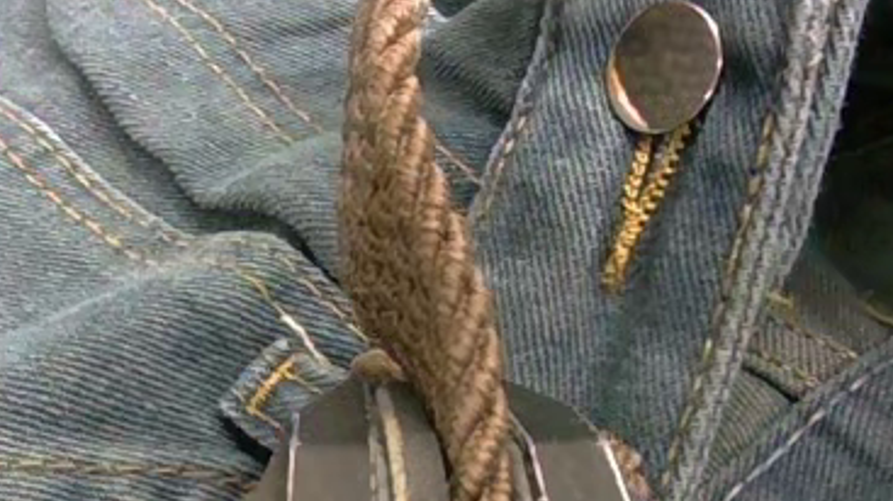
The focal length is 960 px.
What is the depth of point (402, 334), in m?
0.08
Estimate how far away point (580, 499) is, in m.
0.07
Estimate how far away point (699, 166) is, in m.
0.11
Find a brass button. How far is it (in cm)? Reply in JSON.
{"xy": [665, 69], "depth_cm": 11.0}
